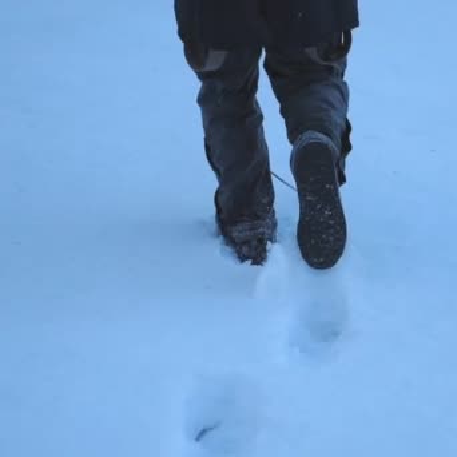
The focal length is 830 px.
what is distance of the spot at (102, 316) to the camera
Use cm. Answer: The depth is 176.5 centimeters.
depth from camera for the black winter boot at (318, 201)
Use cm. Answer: Its depth is about 175.1 centimeters.
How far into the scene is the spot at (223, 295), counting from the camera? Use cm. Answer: I'd say 181.3 centimeters.
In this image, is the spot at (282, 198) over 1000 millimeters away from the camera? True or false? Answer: true
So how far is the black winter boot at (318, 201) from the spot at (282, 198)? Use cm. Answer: Approximately 40.3 centimeters.
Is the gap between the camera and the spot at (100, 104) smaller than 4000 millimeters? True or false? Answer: true
